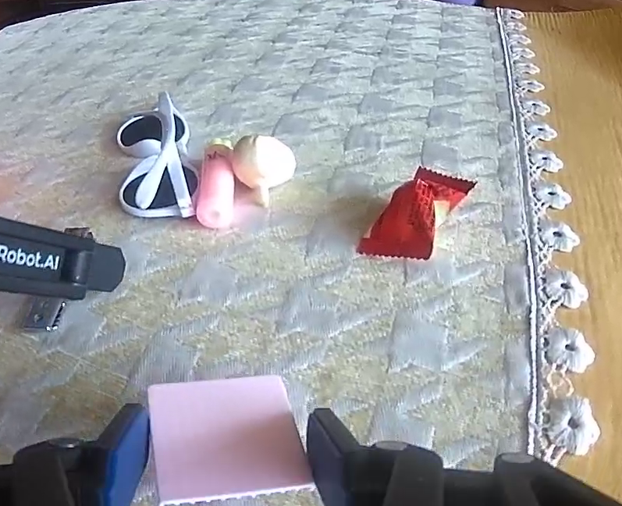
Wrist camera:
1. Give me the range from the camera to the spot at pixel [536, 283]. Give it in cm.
23.5 centimeters
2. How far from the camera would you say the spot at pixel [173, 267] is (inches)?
9.6 inches
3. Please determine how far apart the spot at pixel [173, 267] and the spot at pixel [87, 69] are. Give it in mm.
264 millimeters
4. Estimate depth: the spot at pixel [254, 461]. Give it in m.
0.135 meters
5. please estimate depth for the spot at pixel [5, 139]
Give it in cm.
34.5 centimeters
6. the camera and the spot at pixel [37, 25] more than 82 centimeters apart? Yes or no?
No
